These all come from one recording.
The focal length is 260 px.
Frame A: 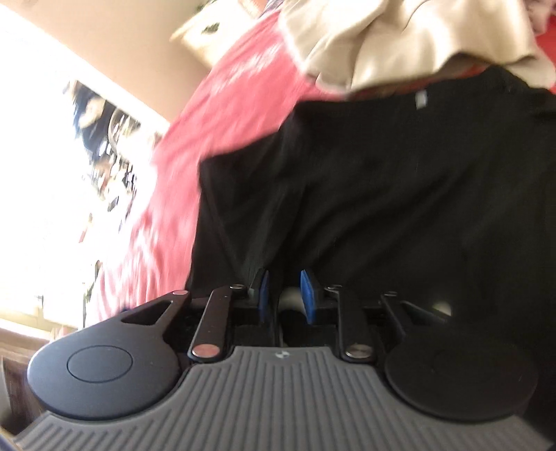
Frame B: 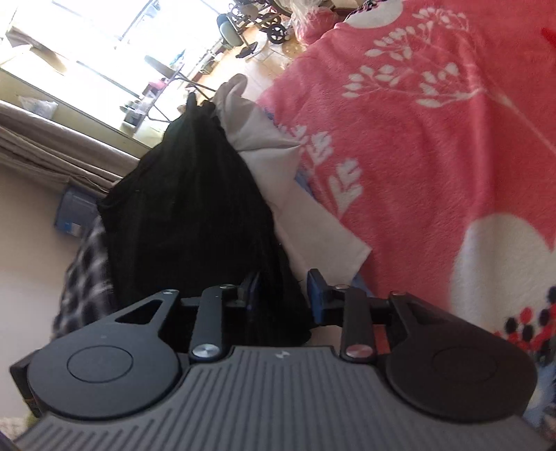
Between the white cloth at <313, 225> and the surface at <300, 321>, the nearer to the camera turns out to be the surface at <300, 321>.
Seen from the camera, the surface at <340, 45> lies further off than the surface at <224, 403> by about 216 millimeters.
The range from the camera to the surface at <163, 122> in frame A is 1236 millimeters.
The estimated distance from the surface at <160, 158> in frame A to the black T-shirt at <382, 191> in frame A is 330 millimeters.
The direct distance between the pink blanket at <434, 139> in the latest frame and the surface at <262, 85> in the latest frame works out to 1535 millimeters.
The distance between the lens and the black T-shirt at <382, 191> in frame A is 160 millimeters.
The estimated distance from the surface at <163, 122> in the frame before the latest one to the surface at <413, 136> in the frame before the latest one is 1386 millimeters.
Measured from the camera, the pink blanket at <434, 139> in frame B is 149 millimeters away.
